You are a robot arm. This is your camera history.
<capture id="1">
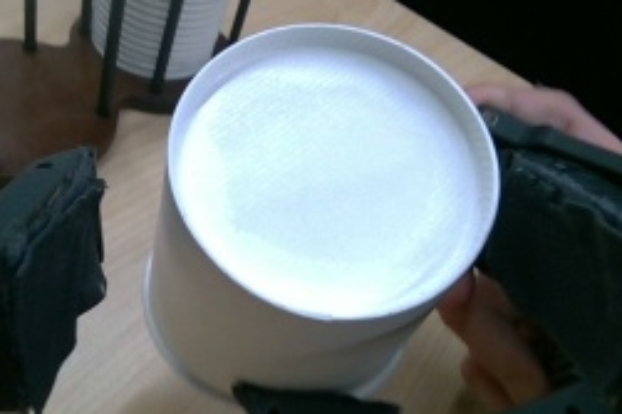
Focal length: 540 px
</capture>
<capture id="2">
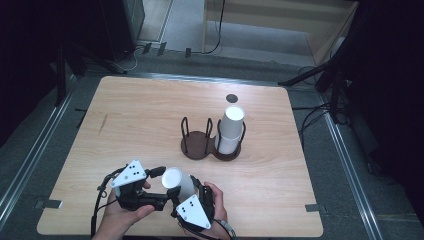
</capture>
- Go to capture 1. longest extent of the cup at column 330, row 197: 8.0 cm
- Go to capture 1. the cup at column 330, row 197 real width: 5.1 cm
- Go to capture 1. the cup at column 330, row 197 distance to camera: 9.3 cm
